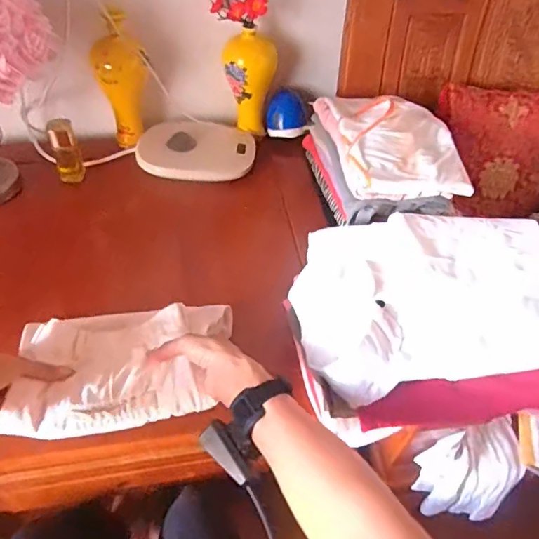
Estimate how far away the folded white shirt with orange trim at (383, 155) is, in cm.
76.9
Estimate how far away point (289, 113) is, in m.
0.957
